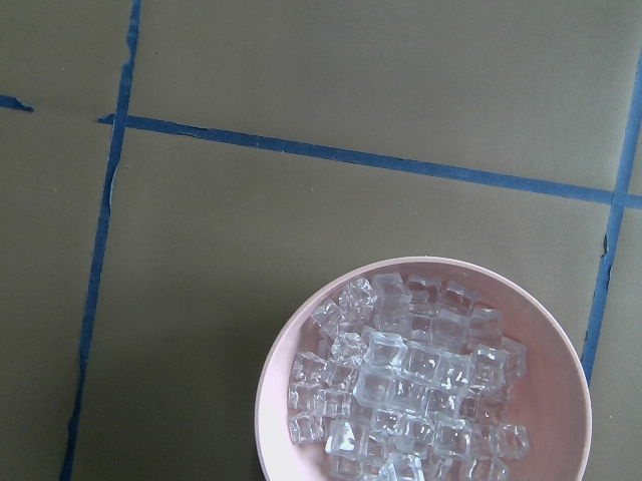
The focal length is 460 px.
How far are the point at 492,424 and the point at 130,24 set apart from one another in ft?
1.360

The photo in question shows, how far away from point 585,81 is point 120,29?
1.221 ft

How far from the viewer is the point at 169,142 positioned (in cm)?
37.9

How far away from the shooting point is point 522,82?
36.2 cm

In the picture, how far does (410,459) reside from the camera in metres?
0.325

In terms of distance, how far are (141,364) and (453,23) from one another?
37.4 centimetres

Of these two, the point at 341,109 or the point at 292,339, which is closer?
the point at 292,339

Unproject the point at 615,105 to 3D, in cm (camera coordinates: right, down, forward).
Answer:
(22.8, -10.4, 35.9)

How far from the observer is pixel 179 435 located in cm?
38.7

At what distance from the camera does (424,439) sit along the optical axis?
0.324 meters

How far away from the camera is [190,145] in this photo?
0.378 m

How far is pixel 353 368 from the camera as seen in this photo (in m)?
0.327

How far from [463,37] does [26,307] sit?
16.55 inches

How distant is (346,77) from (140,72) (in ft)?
0.549

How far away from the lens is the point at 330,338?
32.9cm

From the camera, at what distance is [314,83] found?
37.1cm

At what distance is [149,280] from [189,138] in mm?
121

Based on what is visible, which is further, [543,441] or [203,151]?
[203,151]

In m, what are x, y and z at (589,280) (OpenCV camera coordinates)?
(0.211, 0.032, 0.365)

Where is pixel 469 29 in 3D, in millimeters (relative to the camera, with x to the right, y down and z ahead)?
(116, -164, 363)
